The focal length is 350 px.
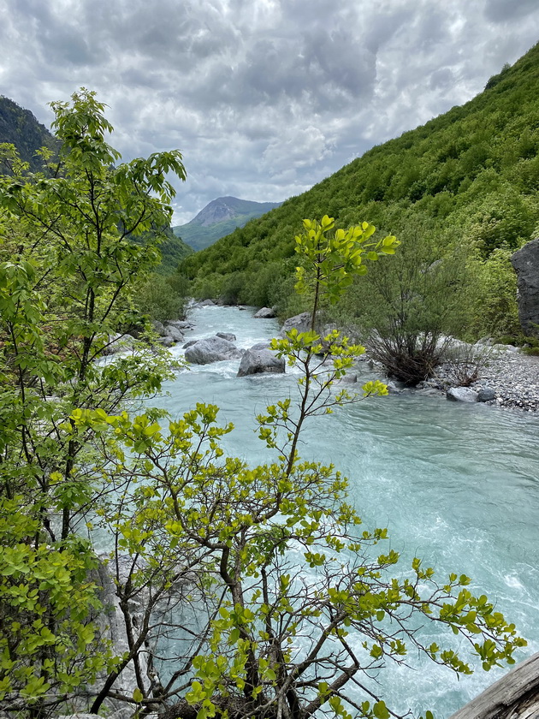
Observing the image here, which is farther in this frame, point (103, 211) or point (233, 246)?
point (233, 246)

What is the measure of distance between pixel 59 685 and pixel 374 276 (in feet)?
35.0

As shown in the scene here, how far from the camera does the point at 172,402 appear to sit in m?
10.2

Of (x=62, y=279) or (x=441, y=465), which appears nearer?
(x=62, y=279)

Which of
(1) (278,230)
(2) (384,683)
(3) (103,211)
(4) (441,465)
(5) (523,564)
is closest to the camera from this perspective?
(3) (103,211)

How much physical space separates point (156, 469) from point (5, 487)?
214cm

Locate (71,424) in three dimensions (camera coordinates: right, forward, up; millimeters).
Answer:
(-1299, 2309, -429)

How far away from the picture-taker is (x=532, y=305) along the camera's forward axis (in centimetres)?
1154

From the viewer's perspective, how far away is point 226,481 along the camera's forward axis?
7.48ft

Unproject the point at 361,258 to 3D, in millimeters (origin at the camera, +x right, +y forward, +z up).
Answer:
(410, 1567, 451)

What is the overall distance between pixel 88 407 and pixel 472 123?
35637 millimetres

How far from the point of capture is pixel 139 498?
2316mm

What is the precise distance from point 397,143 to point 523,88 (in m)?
12.7

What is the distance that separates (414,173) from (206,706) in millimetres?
33654

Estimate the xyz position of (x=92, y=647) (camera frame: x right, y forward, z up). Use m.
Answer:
(-1.27, 2.53, -2.07)

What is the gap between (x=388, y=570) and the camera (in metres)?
4.33

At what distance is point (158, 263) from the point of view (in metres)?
2.94

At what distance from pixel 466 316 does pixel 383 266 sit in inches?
108

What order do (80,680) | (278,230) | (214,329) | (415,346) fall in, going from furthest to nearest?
(278,230)
(214,329)
(415,346)
(80,680)

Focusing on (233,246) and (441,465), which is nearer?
(441,465)

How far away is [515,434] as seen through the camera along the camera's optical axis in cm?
751

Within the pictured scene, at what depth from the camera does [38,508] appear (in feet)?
6.78

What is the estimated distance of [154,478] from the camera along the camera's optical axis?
5.80ft
